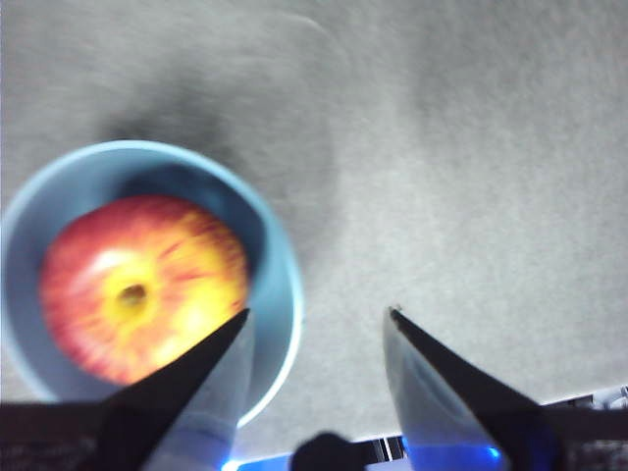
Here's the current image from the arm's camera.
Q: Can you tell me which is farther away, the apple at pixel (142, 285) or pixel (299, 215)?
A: Pixel (299, 215)
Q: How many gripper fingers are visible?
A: Two fingers
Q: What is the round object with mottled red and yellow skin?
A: It looks like an apple.
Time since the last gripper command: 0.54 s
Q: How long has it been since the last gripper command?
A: 0.54 s
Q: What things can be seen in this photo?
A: A red and yellow apple in a blue bowl on a grey surface, with two gripper fingers at the bottom edge.
